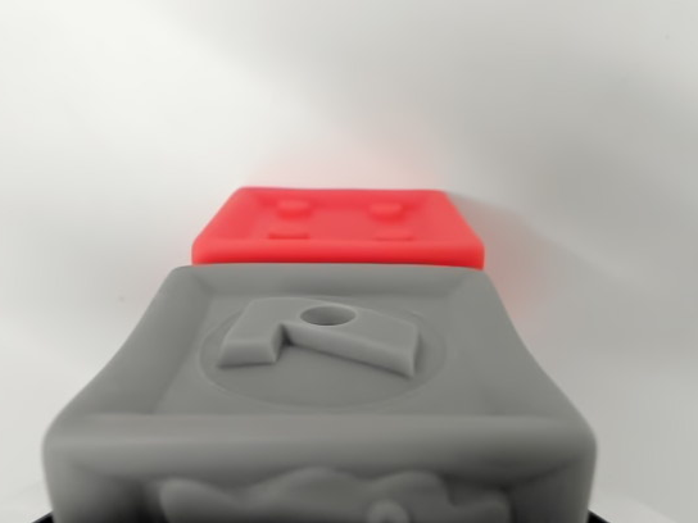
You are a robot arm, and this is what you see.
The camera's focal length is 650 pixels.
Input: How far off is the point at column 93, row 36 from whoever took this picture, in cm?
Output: Its depth is about 15.6 cm.
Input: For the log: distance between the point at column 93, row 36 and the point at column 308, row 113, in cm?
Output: The distance is about 5.4 cm.
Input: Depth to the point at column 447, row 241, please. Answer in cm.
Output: Roughly 12.2 cm.
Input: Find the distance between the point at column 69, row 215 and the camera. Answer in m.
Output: It's 0.168 m away.
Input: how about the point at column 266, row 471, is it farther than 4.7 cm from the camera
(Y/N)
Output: Y
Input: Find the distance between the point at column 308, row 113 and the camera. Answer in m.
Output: 0.160 m.
